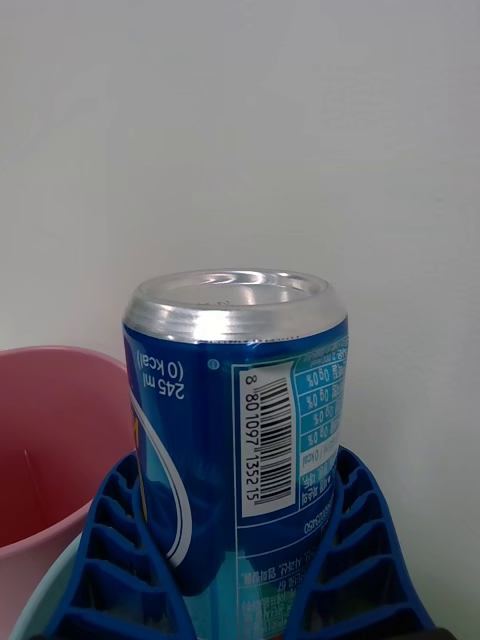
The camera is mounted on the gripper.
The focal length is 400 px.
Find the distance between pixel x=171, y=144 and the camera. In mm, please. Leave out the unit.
260
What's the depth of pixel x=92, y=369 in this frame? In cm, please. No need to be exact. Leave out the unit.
31
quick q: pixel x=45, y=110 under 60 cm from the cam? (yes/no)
yes
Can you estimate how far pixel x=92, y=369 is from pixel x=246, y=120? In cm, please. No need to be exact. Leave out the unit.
21
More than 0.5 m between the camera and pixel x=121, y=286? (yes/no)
no
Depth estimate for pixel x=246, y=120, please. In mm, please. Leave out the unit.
227
